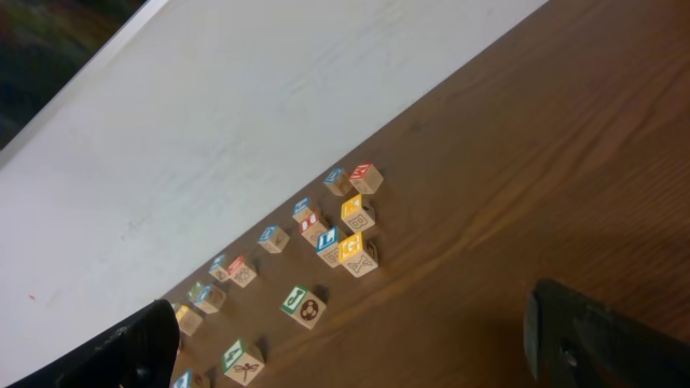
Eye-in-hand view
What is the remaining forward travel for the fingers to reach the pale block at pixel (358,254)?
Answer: ~22.4 cm.
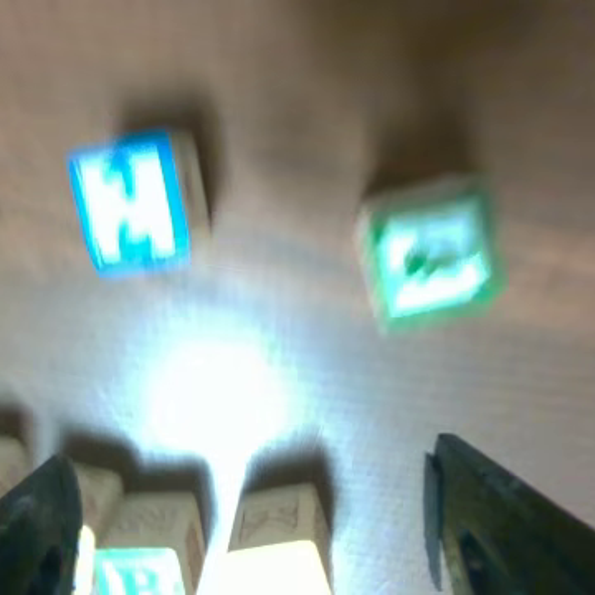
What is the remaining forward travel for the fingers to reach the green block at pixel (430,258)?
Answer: ~6.2 cm.
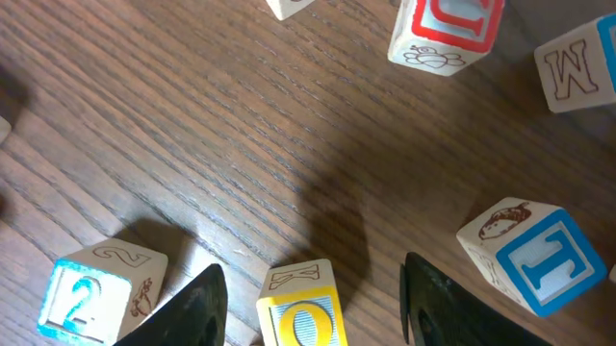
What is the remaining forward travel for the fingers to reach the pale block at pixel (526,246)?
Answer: ~1.8 cm.
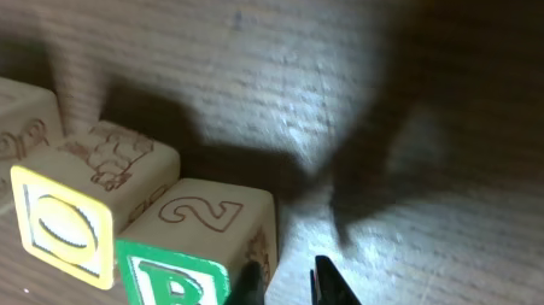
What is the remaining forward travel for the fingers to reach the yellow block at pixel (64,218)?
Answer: ~0.7 cm.
